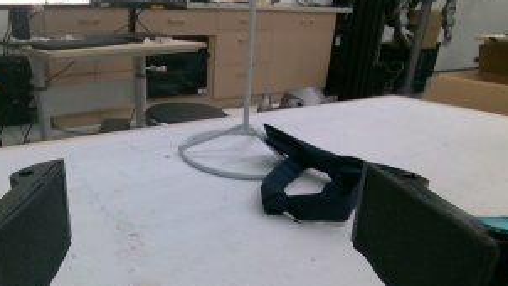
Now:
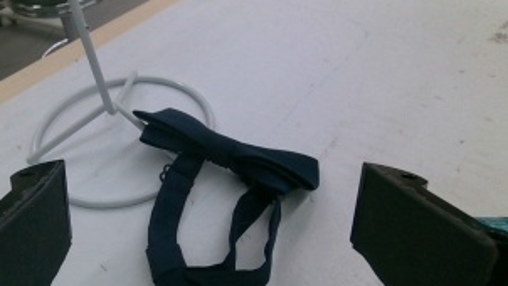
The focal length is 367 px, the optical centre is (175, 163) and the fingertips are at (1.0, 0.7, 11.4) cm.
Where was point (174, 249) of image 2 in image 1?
[281, 189]
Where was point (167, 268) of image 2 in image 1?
[275, 192]
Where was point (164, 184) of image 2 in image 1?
[276, 167]
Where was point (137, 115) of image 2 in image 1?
[266, 127]
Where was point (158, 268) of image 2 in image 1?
[268, 192]
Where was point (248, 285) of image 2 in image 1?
[333, 214]
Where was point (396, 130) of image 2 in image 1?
[465, 186]
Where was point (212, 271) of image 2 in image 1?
[309, 198]
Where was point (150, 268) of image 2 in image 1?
[262, 196]
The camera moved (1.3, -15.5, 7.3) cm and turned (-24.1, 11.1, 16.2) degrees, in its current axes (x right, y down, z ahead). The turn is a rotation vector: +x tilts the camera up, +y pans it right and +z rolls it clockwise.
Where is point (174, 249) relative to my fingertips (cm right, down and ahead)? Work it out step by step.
Match in image 1: (281, 189)
Lens distortion: small
Without the rotation = (281, 189) rotated by (24.1, -11.1, -16.2) degrees = (193, 10)
Disparity in y = 10 − 249 = -239 px
Pixels from centre = 10 − 163 = -153 px
Depth = (focal length × move down − pixels from centre × move ahead) / disparity = (367 × (-15.5) − (-153) × 7.3) / (-239) = (-5688.5 − (-1116.9)) / (-239) = -4571.6 / (-239) = 19.1 cm
Right of the camera = (x − centre x) × depth / focal length = (174 − 175) × 19.1 / 367 = -0.1 cm
Down from the camera = (y − centre y) × depth / focal length = (249 − 163) × 19.1 / 367 = 4.5 cm
Offset = (right, down, depth) − fingertips = (-0.1, 4.5, 19.1) − (1.0, 0.7, 11.4) = (-1.1, 3.8, 7.7) cm
Between the fingers? no
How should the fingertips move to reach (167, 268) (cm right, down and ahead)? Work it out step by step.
Match in image 1: (275, 192)
Lens distortion: small
Without the rotation = (275, 192) rotated by (24.1, -11.1, -16.2) degrees = (187, 15)
Disparity in y = 15 − 268 = -253 px
Pixels from centre = 15 − 163 = -148 px
Depth = (focal length × move down − pixels from centre × move ahead) / disparity = (367 × (-15.5) − (-148) × 7.3) / (-253) = (-5688.5 − (-1080.4)) / (-253) = -4608.1 / (-253) = 18.2 cm
Right of the camera = (x − centre x) × depth / focal length = (167 − 175) × 18.2 / 367 = -0.4 cm
Down from the camera = (y − centre y) × depth / focal length = (268 − 163) × 18.2 / 367 = 5.2 cm
Offset = (right, down, depth) − fingertips = (-0.4, 5.2, 18.2) − (1.0, 0.7, 11.4) = (-1.4, 4.5, 6.8) cm
Between the fingers? no
